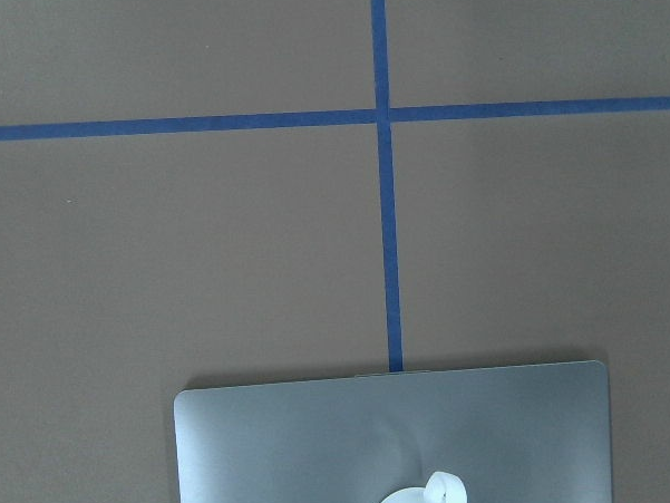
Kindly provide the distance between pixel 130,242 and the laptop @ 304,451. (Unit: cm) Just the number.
19.1
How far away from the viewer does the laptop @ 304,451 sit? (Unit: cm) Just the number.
36.4
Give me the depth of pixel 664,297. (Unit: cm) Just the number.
38.3
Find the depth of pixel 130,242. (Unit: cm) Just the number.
36.3
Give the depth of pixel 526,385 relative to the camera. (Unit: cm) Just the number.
36.9
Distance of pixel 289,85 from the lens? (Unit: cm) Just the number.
36.5
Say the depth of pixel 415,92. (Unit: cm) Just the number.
36.9
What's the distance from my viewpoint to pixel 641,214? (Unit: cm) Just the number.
38.0
